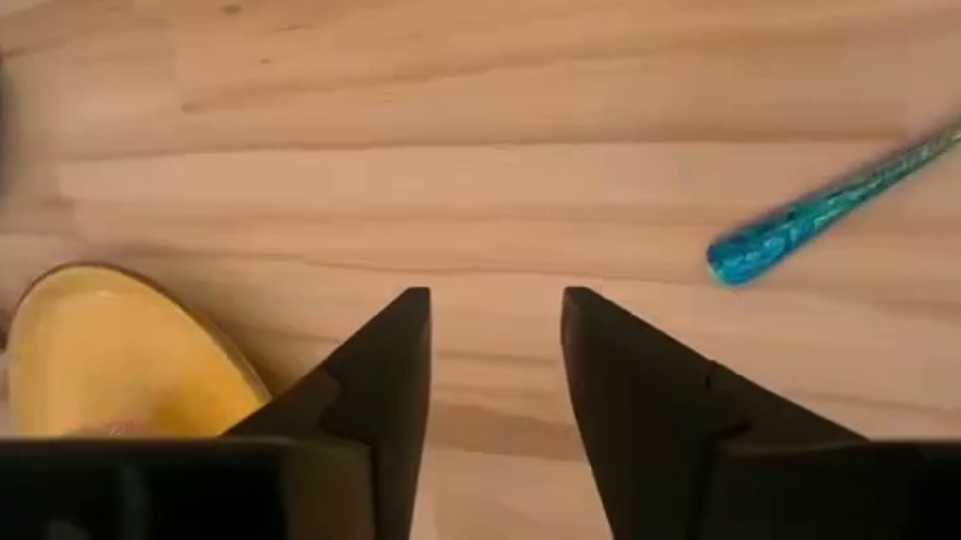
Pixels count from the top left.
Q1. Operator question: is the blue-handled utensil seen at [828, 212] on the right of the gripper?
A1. Yes.

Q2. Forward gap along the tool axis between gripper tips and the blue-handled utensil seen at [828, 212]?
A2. 8.1 cm ahead.

